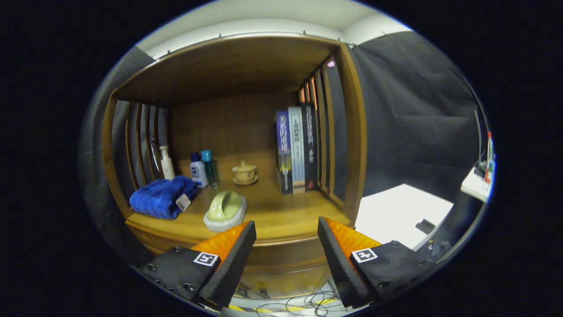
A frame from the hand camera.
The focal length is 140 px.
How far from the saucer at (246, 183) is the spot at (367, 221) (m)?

0.445

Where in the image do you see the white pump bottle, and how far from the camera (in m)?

(166, 163), 0.394 meters

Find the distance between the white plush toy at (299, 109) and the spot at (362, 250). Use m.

white plush toy not visible

